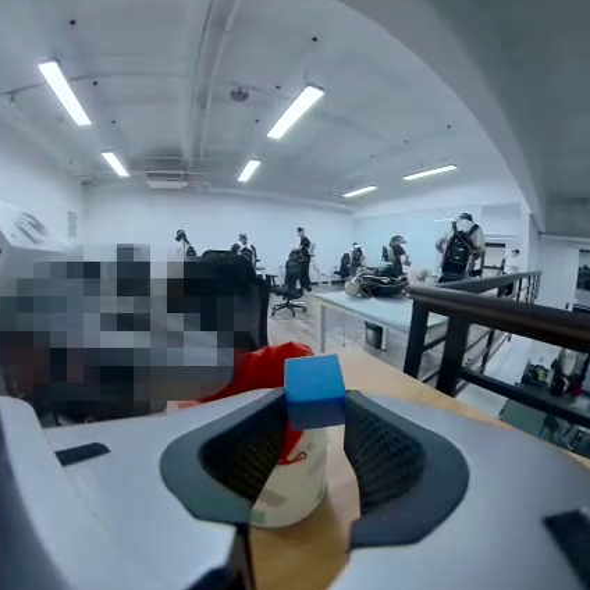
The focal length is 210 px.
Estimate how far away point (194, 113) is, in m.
2.526
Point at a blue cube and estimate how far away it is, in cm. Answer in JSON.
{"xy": [315, 388], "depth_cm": 8.2}
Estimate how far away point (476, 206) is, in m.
3.865
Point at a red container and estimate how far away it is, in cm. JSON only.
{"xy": [249, 368], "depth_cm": 31.9}
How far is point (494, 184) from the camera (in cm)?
337.9
